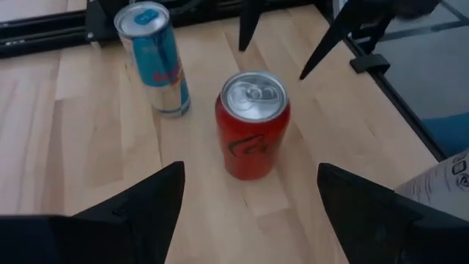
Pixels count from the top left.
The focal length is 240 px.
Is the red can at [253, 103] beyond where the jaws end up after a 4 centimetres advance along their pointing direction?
yep
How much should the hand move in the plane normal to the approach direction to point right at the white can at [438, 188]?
132 millimetres to the right, 36 millimetres down
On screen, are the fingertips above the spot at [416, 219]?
yep
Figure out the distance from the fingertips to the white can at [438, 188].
144 millimetres
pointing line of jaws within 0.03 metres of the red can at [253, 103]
yep
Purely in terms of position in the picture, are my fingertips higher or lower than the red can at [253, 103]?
lower
